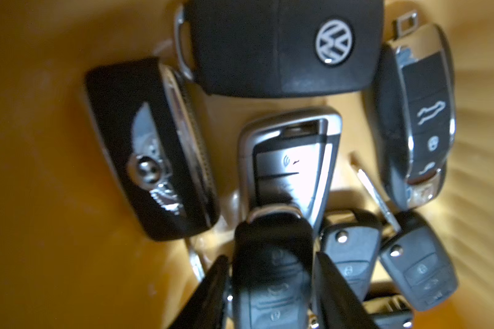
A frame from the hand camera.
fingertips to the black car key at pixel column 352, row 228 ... 0.04 m
